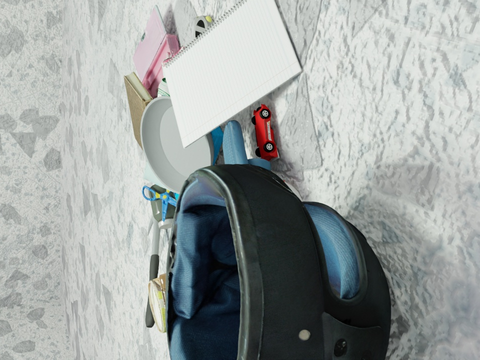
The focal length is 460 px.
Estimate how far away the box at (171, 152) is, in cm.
99.4
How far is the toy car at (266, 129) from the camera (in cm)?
74.0
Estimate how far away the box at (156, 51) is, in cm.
116.3
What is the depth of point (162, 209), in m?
1.120
